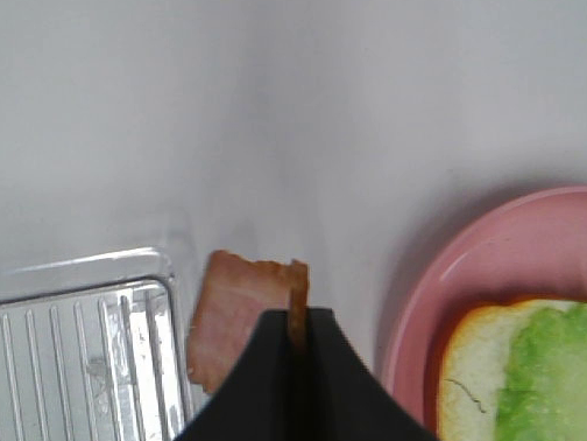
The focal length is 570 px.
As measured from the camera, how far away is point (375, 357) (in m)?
0.30

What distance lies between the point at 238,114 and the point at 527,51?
0.525ft

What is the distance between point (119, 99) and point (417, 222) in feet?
0.54

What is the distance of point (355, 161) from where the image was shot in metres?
0.30

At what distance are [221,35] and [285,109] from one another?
0.160 ft

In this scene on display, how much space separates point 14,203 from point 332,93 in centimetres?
16.5

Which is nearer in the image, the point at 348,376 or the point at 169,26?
the point at 348,376

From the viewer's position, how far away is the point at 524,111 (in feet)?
1.02

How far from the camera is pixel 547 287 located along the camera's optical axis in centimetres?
30.7

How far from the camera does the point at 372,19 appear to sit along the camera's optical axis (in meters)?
0.30

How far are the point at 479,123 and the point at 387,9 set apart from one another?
0.08 m

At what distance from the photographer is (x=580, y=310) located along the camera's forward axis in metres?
0.29

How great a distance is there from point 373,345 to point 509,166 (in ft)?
0.40

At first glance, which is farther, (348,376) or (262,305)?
(262,305)

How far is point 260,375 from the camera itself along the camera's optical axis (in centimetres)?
9.1

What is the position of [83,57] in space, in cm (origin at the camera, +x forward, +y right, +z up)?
(27.9, -10.3, 7.9)

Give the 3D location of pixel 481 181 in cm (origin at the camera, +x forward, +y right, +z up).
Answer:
(30.7, 10.0, 2.1)

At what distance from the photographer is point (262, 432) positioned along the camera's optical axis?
0.248 ft

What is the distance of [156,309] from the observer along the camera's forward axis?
0.932 feet

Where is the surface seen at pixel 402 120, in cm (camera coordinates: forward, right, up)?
(30.1, 5.7, 5.2)

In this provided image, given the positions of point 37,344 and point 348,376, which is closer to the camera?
point 348,376
